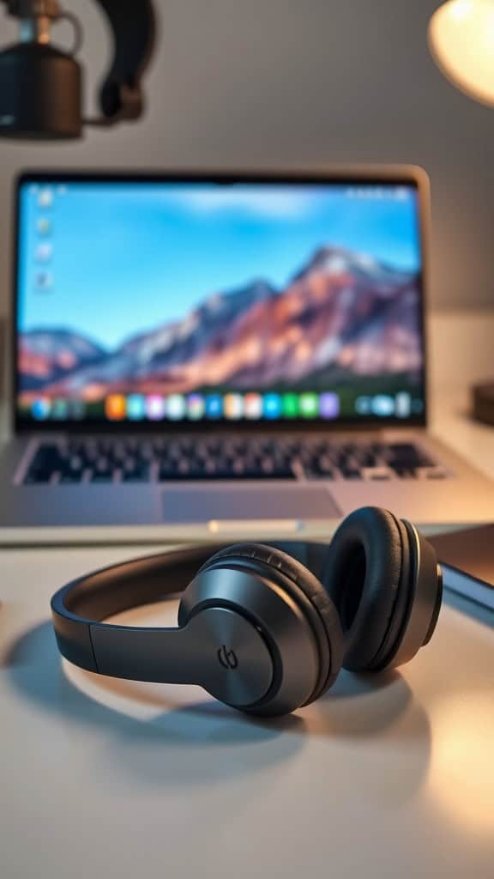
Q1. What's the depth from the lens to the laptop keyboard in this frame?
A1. 1.074 meters.

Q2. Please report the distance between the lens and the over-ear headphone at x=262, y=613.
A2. 0.676 meters.

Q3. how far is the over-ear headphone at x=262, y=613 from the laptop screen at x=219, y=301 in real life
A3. 0.572 meters.

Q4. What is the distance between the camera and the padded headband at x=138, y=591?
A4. 0.811 meters.

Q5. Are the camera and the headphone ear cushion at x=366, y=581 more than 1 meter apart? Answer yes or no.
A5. No.

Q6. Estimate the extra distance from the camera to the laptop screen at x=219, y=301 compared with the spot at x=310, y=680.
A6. 0.542 meters.

